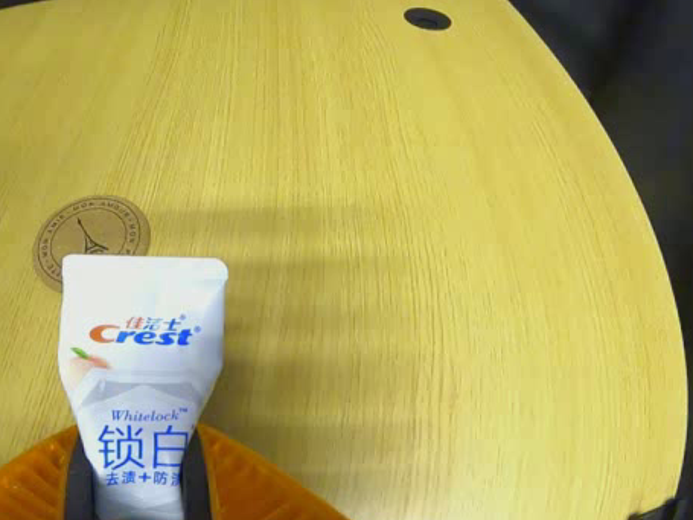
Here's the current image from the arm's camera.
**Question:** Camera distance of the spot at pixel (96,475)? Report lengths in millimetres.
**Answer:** Around 105 millimetres.

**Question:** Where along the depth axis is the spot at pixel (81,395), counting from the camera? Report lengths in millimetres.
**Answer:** About 114 millimetres from the camera.

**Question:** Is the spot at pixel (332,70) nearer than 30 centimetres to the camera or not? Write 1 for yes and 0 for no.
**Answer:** 0

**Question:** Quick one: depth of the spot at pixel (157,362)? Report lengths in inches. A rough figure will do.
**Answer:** Around 5 inches.

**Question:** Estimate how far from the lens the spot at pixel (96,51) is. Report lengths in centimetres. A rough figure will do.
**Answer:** Its depth is about 45 centimetres.

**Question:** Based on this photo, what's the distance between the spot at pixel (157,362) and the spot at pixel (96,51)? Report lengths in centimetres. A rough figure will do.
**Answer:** I get 49 centimetres.

